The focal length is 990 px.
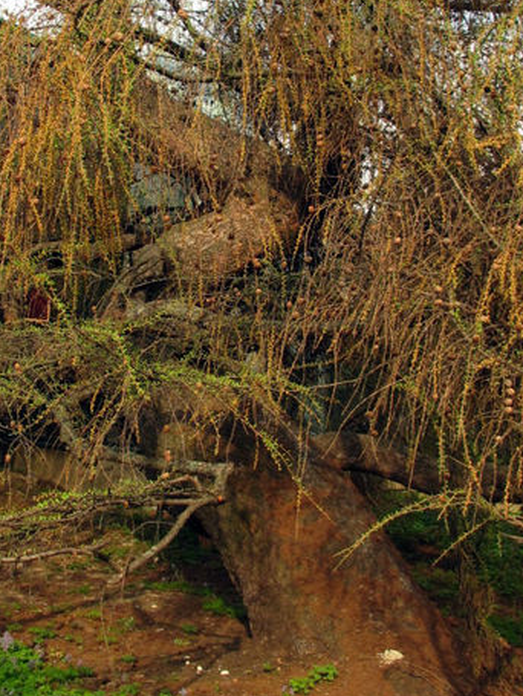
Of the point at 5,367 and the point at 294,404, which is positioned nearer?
the point at 5,367

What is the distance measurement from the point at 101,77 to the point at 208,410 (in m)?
1.46

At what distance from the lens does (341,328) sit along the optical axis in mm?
3753

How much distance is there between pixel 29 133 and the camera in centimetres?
337

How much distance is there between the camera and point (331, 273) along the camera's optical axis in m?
3.94

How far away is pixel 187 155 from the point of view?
3.88 m

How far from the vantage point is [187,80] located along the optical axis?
387 centimetres

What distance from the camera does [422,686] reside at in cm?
502

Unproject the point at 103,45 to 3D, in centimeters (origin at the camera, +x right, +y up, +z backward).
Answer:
(-59, 112, -356)

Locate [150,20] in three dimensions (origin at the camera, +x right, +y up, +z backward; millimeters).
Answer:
(-417, 1234, -3619)

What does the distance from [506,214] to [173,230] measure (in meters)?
1.54

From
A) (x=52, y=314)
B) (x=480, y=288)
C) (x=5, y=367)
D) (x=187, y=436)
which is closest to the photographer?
(x=480, y=288)

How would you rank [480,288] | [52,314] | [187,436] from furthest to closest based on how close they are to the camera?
[52,314] > [187,436] > [480,288]

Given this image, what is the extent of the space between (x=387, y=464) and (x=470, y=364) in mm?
2266

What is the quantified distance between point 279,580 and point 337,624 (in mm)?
371

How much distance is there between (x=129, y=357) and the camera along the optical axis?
4.08 m

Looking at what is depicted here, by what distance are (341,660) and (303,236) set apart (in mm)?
2295

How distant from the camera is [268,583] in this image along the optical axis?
5472 mm

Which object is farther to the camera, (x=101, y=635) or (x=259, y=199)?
(x=101, y=635)

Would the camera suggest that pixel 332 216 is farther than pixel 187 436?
No

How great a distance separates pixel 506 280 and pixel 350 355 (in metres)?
0.98

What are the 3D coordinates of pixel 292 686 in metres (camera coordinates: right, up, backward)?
(0.15, -1.64, -5.06)

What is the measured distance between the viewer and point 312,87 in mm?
3908
